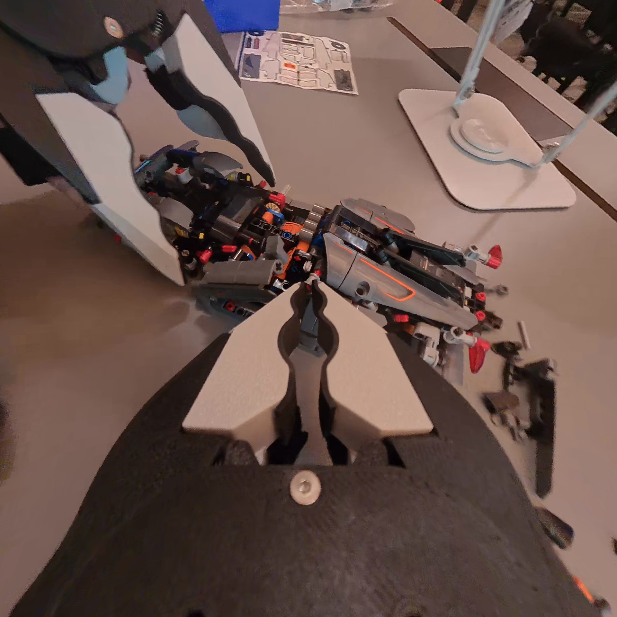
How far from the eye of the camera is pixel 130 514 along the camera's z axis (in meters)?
0.045

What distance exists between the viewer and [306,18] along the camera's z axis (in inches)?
16.84

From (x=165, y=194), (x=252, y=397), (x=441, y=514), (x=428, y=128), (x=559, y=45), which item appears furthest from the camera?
(x=559, y=45)

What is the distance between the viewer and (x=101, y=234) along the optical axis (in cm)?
20.4

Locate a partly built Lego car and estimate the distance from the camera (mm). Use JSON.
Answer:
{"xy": [334, 247], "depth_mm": 146}

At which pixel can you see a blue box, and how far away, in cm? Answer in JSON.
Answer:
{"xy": [243, 13], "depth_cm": 36.2}

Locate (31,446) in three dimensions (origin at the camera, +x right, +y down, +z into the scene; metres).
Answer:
(-0.151, 0.075, 0.142)

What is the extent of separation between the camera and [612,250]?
0.277 metres

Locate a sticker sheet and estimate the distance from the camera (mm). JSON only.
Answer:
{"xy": [297, 60], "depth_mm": 364}

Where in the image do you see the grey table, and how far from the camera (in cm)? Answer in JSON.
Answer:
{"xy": [350, 143], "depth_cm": 29.9}

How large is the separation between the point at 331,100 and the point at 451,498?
0.415 m

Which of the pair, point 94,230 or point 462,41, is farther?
point 462,41

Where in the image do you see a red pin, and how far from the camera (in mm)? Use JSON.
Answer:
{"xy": [317, 272], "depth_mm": 154}

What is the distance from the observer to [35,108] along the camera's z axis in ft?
0.332

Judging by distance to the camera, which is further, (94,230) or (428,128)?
(428,128)

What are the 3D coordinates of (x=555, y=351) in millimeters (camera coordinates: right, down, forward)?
(202, 35, 212)

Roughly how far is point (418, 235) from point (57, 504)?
1.028 feet

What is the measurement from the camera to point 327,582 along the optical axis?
39mm

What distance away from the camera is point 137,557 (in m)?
0.041

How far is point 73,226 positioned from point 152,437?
0.746 feet

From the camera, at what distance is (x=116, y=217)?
13.1 centimetres

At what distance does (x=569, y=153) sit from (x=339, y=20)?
423 mm
